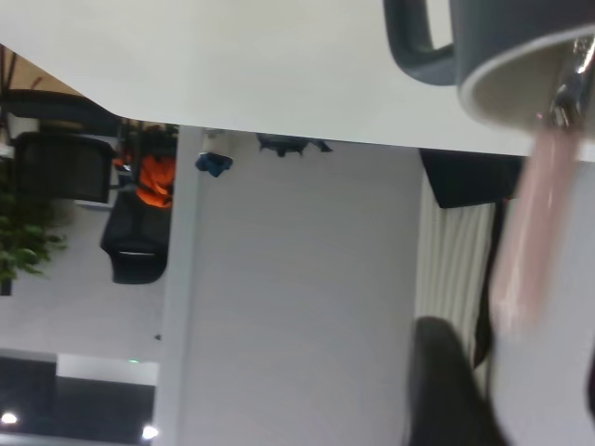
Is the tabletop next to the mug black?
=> No, the tabletop is white.
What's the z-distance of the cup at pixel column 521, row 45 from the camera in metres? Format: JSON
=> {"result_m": 0.08}
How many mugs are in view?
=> There is one mug.
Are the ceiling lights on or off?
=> Switched on
